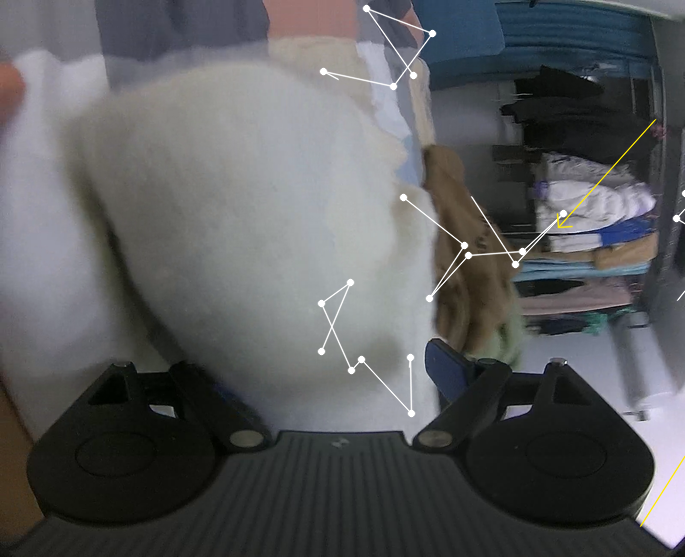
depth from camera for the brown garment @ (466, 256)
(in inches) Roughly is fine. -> ~24 inches
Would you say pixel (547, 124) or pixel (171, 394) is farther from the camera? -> pixel (547, 124)
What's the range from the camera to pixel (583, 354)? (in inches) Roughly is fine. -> ~87 inches
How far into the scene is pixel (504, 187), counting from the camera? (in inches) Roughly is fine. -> ~89 inches
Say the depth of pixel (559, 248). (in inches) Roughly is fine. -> ~57 inches
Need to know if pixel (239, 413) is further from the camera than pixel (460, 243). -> no
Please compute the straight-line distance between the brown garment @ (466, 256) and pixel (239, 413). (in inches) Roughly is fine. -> ~23 inches
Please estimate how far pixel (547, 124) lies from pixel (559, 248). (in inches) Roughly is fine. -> ~25 inches
